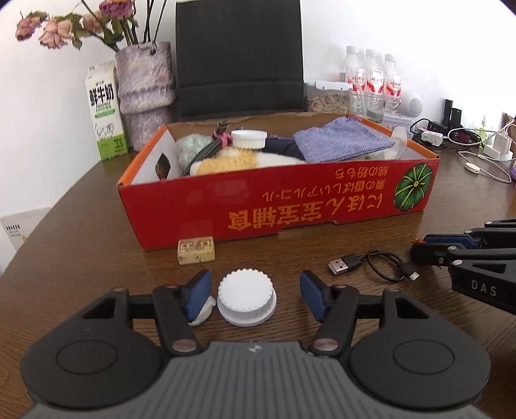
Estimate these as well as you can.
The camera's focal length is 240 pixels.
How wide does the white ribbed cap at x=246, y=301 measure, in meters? 0.039 meters
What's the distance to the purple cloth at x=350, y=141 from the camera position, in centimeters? 24.8 centimeters
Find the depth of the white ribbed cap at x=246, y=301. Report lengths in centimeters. 14.6 centimeters
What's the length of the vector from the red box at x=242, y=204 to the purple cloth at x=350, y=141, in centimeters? 14.8 centimeters
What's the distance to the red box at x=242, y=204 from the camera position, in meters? 0.196 meters
